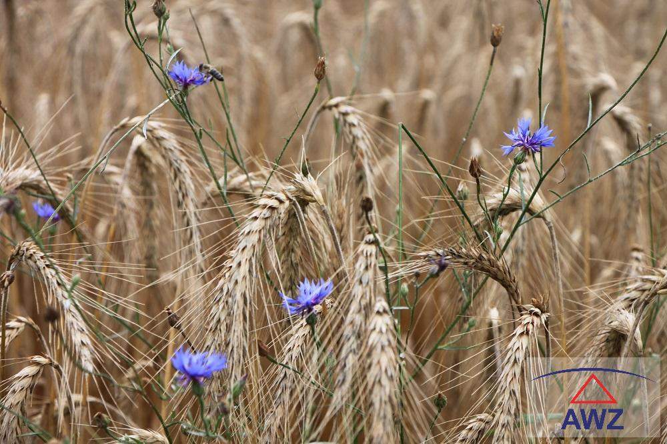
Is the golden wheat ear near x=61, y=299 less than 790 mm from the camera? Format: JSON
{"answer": true}
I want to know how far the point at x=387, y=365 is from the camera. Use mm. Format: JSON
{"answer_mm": 394}
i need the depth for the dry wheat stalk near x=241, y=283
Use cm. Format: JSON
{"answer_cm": 43.3}
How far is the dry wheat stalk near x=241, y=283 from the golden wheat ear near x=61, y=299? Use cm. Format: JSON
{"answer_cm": 10.7}
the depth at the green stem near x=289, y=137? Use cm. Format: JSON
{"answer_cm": 46.7}
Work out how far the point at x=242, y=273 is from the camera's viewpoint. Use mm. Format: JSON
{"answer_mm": 435}
